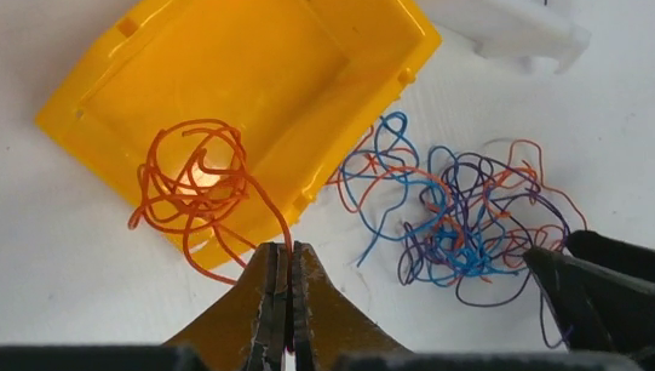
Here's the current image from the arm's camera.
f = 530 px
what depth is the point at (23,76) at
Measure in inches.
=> The depth is 11 inches.
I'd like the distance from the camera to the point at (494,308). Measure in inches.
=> It's about 17 inches away.
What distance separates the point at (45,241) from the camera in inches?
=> It's 11 inches away.
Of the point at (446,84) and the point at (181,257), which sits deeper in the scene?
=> The point at (446,84).
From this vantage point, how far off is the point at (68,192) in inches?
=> Close to 11 inches.
